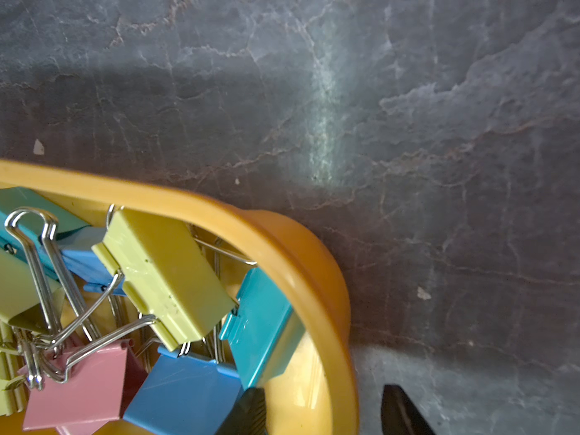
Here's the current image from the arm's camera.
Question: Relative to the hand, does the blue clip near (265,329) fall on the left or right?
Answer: Left

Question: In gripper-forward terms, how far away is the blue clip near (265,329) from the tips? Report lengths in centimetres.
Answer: About 2.2 centimetres

